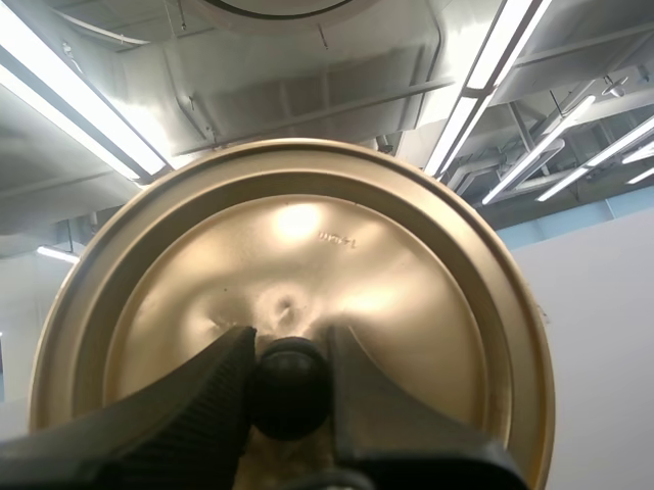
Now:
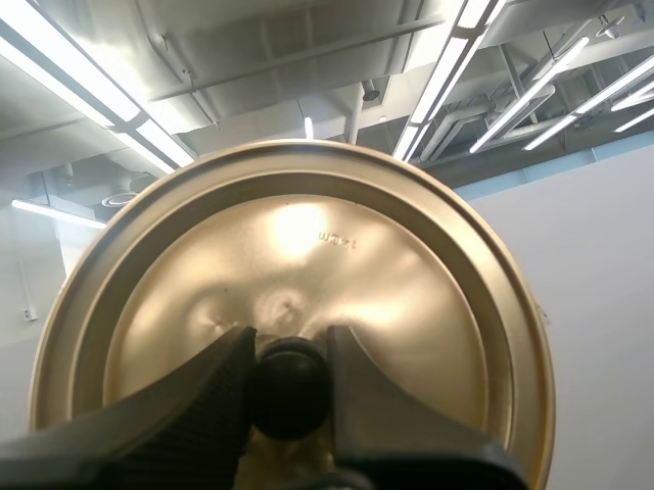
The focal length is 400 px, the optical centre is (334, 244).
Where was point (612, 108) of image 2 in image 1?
[623, 161]
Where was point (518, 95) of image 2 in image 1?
[528, 148]
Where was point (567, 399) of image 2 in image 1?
[593, 467]
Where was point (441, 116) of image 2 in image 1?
[454, 169]
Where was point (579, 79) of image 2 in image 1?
[589, 133]
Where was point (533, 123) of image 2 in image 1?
[545, 174]
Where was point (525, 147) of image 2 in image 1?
[538, 198]
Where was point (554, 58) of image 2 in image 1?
[562, 114]
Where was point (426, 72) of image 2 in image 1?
[438, 128]
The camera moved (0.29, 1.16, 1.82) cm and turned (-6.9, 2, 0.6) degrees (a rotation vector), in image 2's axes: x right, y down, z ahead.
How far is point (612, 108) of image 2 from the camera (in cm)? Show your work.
In image 1: (623, 161)
Lens distortion: small
Without the rotation = (623, 161) rotated by (6.9, -2, -0.6) degrees = (610, 109)
Disparity in x = 610 - 612 = -2 px, too small to triangulate
Depth ≈ 490.2 cm
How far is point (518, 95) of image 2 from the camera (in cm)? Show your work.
In image 1: (528, 148)
Lens distortion: small
Without the rotation = (528, 148) rotated by (6.9, -2, -0.6) degrees = (517, 95)
Disparity in x = 517 - 518 = -1 px, too small to triangulate
Depth ≈ 396.8 cm
